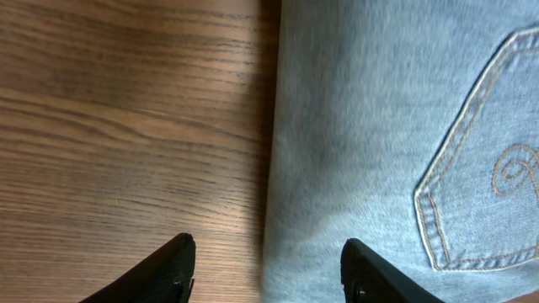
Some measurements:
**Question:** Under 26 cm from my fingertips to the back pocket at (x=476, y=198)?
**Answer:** yes

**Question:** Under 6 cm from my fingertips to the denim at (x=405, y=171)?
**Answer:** no

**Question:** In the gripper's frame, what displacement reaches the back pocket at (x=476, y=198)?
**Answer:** right: 15.1 cm, down: 4.5 cm and forward: 9.3 cm

